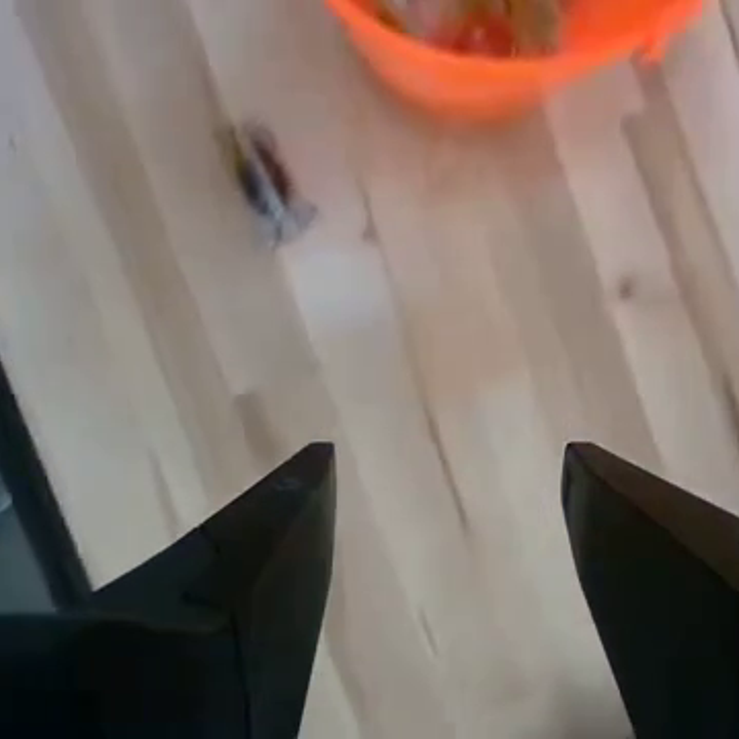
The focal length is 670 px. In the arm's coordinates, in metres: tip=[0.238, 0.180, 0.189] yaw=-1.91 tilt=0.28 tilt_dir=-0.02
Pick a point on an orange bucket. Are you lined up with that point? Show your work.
Orange bucket: pixel (477, 89)
Spot straight below the gripper: (467, 366)
Gap right in the image ≈ 0.002 m
Gap up in the image ≈ 0.095 m
Image right, in the arm's axes = (cos(yaw), sin(yaw)) = (cos(-1.91), sin(-1.91)) = (-0.333, -0.943)
Image up, in the arm's axes = (-sin(yaw), cos(yaw)) = (0.943, -0.333)
Move = gap right · image right + gap up · image up = 0.002 · (-0.333, -0.943) + 0.095 · (0.943, -0.333) = (0.089, -0.034) m
Target = tip + move = (0.238, 0.180) + (0.089, -0.034) = (0.327, 0.146) m
Distance to move = √(0.089² + (-0.034)²) = 0.095 m
Lined up (within 0.02 m)? 0.095 ≥ 0.02, so no
